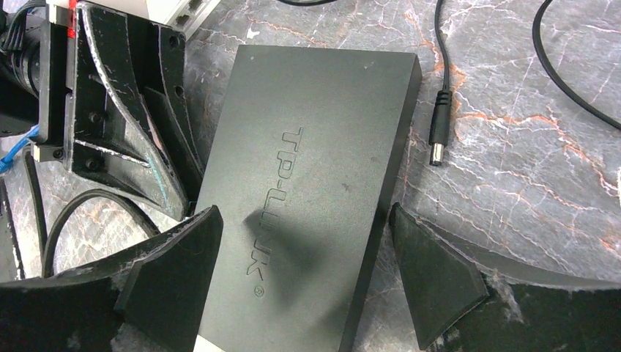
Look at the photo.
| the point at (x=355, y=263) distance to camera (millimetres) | 135 |
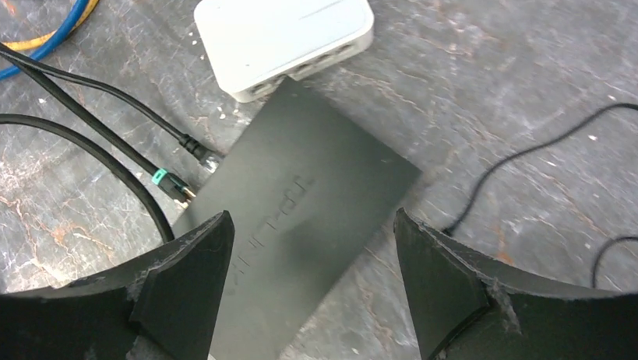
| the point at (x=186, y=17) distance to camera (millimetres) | 246 |
